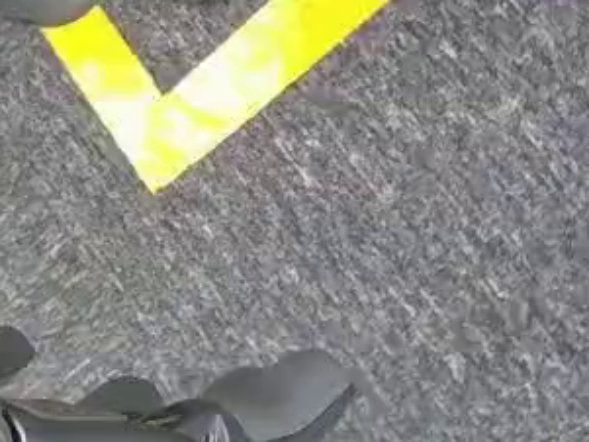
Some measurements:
Q1. Is pixel (108, 243) out past 10in from the camera? True or false?
A1. True.

Q2. Compare pixel (421, 229) with pixel (2, 124): which one is closer to the camera?
A2. Pixel (421, 229).

Q3. Say how far pixel (198, 42) is from pixel (2, 124).
A3. 8.5in.

Q4. What's the depth of pixel (198, 42) in this frame?
A4. 26.9in.

